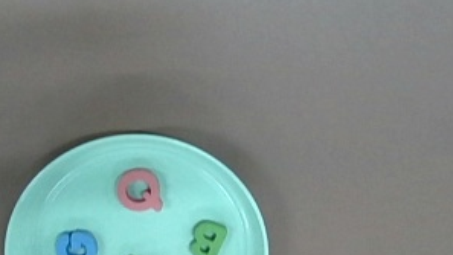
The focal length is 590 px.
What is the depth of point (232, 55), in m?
0.432
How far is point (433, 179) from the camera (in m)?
0.471
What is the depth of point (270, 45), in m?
0.431
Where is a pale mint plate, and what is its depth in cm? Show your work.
Location: (139, 245)
Opposite edges: (5, 254), (267, 254)
Apparent size = 267 − 5 = 262 px
Actual size ≈ 19.7 cm
Distance = focal length × actual size / apparent size = 590 × 19.7 / 262 = 44.4 cm
